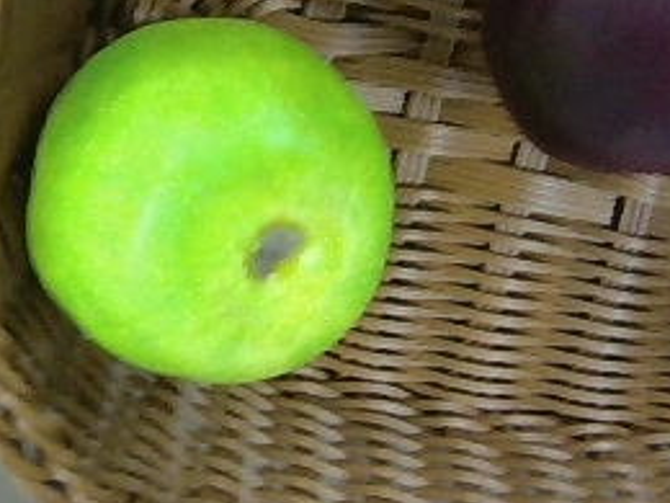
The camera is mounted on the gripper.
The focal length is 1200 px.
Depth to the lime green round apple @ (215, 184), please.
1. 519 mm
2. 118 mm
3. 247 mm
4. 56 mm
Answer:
3.
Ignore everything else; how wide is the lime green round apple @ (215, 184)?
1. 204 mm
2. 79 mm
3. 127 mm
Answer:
2.
